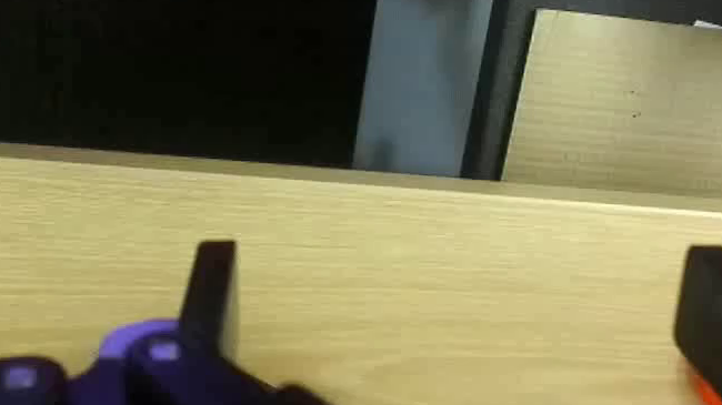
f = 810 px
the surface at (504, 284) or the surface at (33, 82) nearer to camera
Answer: the surface at (504, 284)
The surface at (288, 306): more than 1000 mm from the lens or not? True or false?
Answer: false
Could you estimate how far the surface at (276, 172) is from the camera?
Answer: 499 mm
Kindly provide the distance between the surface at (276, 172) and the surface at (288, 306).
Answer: 90 mm
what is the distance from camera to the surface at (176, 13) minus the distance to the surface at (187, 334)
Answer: 1070 mm
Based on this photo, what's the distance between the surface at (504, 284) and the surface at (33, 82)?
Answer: 910 mm
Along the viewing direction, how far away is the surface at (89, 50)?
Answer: 1191 mm
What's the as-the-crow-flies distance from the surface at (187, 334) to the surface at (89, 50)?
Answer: 1163 mm
